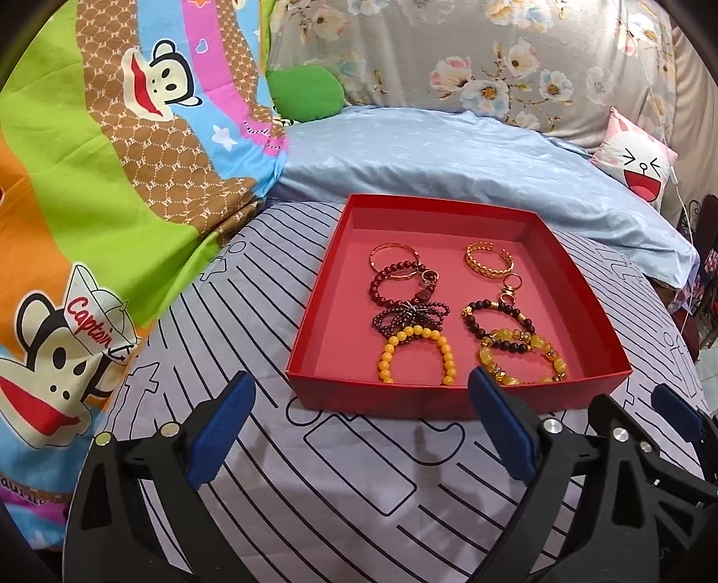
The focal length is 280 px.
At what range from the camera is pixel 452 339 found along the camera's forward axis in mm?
214

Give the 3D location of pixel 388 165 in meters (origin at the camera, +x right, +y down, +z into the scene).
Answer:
(0.050, -0.219, 0.441)

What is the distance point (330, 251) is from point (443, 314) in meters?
0.108

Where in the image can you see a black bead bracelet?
[498, 321]

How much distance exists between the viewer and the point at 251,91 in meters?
0.520

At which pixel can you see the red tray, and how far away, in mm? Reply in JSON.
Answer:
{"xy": [458, 399], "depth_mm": 140}

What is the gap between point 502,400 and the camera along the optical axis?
0.262 feet

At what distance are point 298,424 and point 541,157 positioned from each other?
34.93 inches

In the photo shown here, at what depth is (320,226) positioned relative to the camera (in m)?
0.354

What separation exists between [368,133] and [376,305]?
579 mm

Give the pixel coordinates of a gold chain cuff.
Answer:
(489, 265)

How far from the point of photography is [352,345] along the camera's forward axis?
0.212 metres

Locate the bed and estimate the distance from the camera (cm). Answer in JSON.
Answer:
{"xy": [359, 493], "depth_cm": 13.2}

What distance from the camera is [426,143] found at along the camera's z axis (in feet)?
1.880

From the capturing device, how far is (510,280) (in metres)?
0.266

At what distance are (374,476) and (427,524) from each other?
0.154 ft

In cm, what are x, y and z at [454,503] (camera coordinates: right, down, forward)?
(5.7, 12.8, 12.2)

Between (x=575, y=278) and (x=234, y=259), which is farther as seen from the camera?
(x=234, y=259)

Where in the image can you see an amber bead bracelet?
(525, 361)

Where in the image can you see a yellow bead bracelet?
(415, 354)

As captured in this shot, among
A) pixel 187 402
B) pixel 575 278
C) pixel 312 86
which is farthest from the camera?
pixel 312 86

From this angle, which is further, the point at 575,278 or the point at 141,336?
the point at 141,336

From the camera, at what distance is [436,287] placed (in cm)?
26.0
